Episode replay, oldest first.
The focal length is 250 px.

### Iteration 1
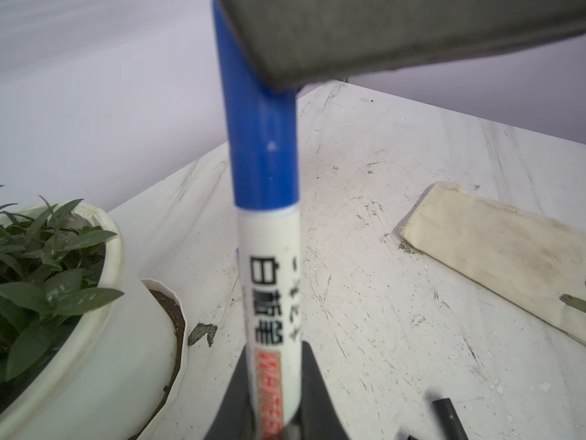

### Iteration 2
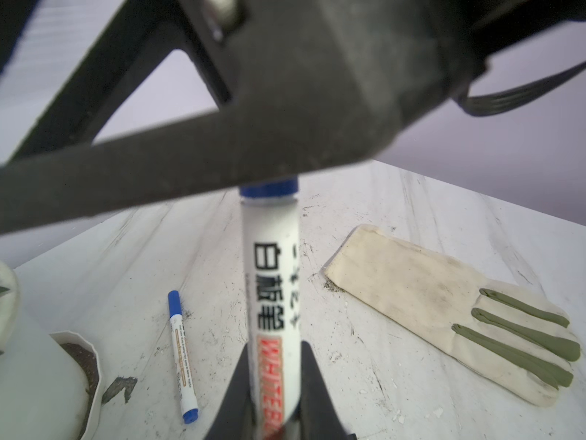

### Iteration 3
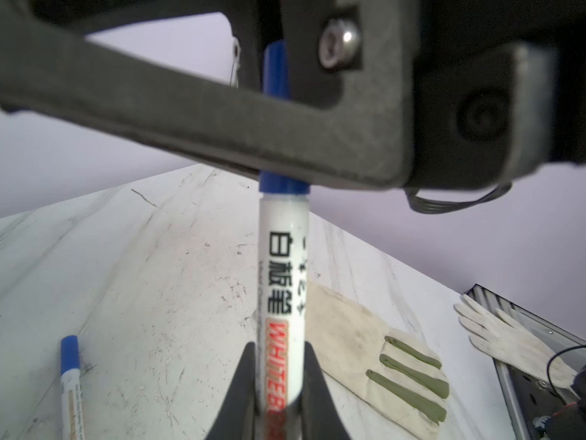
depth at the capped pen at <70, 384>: 20.5 centimetres
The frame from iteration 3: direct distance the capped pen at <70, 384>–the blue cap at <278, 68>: 29.3 centimetres
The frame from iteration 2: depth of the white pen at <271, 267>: 5.1 centimetres
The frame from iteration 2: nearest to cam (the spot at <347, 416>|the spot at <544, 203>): The spot at <347, 416>
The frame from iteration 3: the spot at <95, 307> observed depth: 27.4 centimetres
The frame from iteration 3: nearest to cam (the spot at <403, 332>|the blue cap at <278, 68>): The blue cap at <278, 68>
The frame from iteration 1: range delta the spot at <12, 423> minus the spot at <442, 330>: -15.2 centimetres
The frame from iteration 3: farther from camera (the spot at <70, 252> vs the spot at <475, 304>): The spot at <475, 304>
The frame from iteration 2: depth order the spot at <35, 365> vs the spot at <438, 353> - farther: The spot at <438, 353>
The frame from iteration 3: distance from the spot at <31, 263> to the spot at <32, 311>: 7.2 centimetres
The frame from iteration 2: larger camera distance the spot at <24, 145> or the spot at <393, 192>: The spot at <393, 192>
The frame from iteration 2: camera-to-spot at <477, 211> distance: 44.8 centimetres
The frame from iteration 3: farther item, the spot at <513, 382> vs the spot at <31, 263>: The spot at <513, 382>
